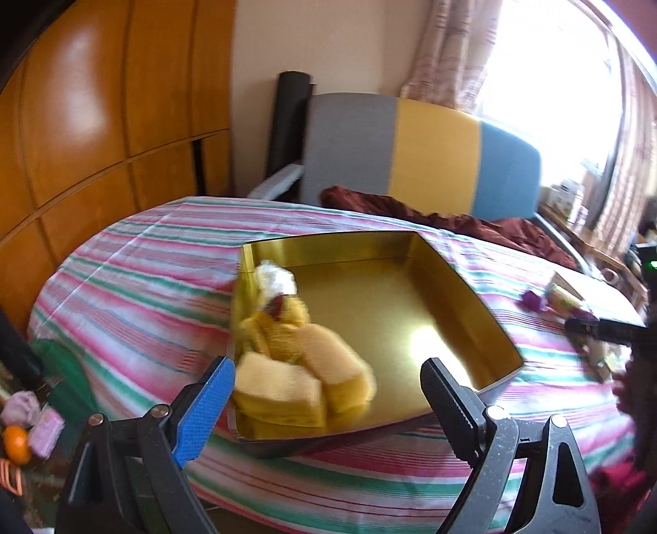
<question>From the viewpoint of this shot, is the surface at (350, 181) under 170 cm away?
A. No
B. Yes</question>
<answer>B</answer>
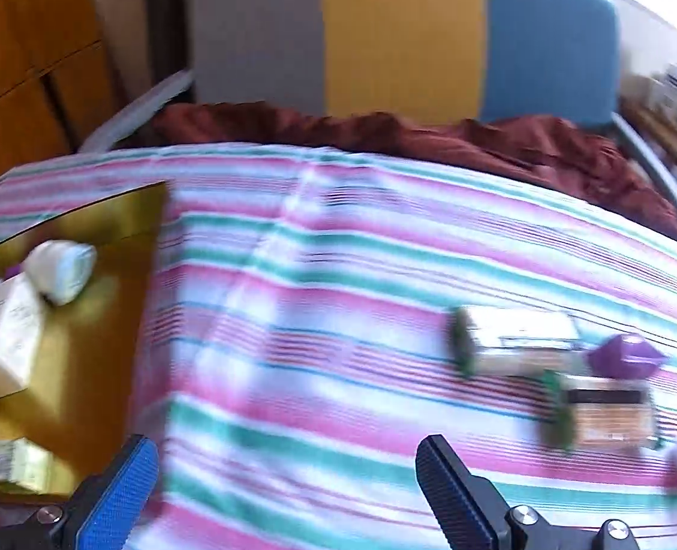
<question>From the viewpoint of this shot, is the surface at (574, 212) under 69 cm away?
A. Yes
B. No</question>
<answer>A</answer>
